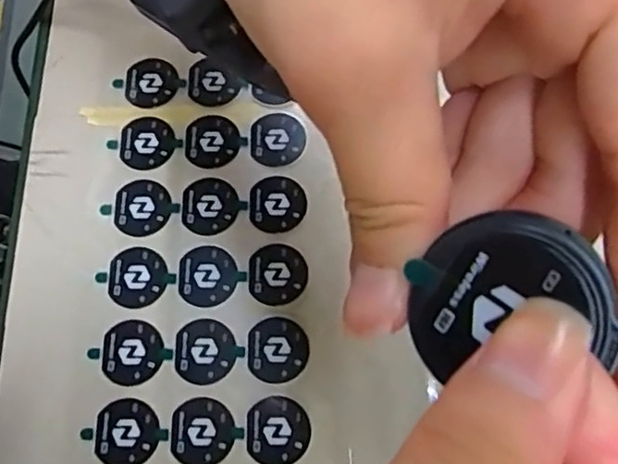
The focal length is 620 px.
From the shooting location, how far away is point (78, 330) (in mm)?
234

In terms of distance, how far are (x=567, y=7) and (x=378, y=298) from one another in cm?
5.0

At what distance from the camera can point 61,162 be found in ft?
0.847

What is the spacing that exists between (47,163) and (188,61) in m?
0.075

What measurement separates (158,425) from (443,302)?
0.158 meters

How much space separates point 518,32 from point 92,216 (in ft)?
0.641

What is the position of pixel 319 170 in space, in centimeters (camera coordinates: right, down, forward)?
(0.4, -2.5, 25.8)

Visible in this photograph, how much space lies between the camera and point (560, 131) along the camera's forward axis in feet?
0.327

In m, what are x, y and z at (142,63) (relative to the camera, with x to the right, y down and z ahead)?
(-0.073, -0.074, 0.273)

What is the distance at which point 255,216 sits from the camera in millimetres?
250

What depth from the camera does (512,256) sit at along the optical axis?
0.093 m

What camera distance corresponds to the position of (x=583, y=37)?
0.082m

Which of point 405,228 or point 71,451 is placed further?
point 71,451

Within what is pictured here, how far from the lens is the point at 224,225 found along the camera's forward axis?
0.819 ft

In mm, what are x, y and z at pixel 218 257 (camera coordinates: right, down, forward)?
(-36, 10, 245)

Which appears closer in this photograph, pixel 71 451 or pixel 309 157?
pixel 71 451

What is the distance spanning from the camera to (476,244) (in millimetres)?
96

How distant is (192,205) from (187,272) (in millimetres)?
28

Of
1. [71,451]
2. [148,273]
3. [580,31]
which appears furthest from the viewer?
[148,273]

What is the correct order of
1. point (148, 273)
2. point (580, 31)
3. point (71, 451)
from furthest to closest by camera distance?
point (148, 273), point (71, 451), point (580, 31)

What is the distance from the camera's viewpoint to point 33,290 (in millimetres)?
237

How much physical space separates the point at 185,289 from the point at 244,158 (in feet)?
0.197

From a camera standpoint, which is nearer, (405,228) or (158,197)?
(405,228)
